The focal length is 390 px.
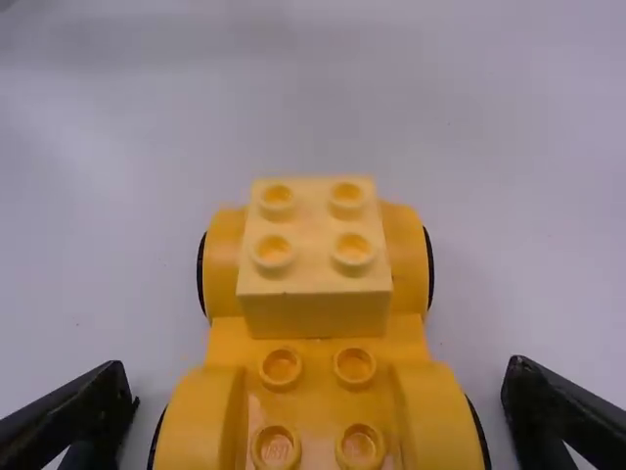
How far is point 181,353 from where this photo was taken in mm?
111

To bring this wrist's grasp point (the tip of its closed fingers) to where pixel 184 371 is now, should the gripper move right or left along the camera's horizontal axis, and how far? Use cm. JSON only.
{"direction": "left", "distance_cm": 3.7}

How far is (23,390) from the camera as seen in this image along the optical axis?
0.106m

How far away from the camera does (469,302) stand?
0.118m

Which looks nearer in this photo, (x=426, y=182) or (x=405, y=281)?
(x=405, y=281)

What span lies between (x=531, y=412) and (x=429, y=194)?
8.8 centimetres

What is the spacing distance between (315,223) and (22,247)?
0.400ft

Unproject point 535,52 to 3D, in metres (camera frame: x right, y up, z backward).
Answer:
(0.135, 0.114, -0.231)

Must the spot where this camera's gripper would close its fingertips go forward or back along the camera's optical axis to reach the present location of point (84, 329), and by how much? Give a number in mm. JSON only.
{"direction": "forward", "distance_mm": 23}

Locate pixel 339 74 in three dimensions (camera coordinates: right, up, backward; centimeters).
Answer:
(1.5, 9.5, -22.2)

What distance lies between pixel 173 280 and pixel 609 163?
7.10 inches

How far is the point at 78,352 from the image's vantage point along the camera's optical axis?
113mm

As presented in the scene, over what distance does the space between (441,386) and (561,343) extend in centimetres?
5.8

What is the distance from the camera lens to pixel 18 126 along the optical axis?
0.657 feet

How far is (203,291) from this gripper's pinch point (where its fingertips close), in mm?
36

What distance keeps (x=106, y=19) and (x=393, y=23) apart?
0.225 m

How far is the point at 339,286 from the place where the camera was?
0.079 meters

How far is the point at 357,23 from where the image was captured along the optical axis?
0.900 ft

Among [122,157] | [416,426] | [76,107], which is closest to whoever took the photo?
[416,426]

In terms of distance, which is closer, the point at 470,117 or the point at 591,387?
the point at 591,387

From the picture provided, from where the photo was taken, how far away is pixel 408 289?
0.093 metres

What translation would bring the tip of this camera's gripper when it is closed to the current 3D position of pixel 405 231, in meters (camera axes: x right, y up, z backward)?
(0.022, 0.037, -0.003)

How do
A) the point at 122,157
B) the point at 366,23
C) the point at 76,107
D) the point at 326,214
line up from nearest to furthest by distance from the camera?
the point at 326,214, the point at 122,157, the point at 76,107, the point at 366,23

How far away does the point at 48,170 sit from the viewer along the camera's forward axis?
0.174 m

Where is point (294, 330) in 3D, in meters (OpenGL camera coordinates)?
(-0.004, -0.021, -0.087)

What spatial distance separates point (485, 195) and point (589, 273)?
0.147ft

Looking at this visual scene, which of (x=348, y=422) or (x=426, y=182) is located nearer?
(x=348, y=422)
